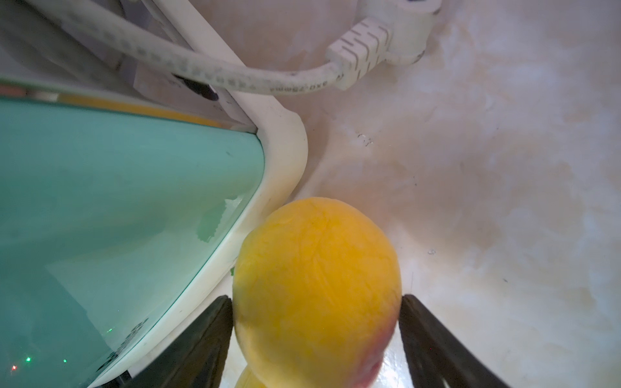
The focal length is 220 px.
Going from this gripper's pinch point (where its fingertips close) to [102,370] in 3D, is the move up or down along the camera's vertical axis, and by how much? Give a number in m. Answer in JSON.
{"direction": "down", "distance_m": 0.049}

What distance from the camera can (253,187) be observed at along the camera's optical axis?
0.331ft

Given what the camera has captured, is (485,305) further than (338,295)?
Yes

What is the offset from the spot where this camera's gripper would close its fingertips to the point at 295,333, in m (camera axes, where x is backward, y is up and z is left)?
(0.020, 0.003, 0.006)

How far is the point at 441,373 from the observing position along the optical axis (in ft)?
0.199

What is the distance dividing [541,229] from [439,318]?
6.5cm

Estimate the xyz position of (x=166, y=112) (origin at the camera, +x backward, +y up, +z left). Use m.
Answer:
(-0.063, 0.020, 0.043)

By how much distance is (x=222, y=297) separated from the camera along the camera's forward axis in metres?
0.094

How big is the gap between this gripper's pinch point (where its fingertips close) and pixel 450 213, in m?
0.083

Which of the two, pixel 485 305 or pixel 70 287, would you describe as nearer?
pixel 70 287

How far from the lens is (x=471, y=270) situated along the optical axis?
4.48 inches

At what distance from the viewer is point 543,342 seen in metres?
0.108

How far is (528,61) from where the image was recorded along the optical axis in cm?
9.8

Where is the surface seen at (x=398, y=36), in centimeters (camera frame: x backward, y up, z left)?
(-8.7, 5.7, -3.4)

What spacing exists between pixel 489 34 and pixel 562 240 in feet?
0.316

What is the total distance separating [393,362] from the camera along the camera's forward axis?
13.3cm

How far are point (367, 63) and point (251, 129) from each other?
55 mm

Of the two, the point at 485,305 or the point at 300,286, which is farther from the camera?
the point at 485,305

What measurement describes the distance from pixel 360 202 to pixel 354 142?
1.30 inches

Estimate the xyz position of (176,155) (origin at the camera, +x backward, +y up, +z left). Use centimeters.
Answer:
(-6.8, 0.9, 4.2)

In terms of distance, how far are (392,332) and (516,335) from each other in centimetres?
8.3

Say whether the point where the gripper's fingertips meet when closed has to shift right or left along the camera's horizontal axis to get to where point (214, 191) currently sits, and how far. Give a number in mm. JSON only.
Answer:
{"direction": "left", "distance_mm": 39}

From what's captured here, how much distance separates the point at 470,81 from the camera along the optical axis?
105mm

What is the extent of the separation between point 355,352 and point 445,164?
3.62 inches

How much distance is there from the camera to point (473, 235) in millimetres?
112
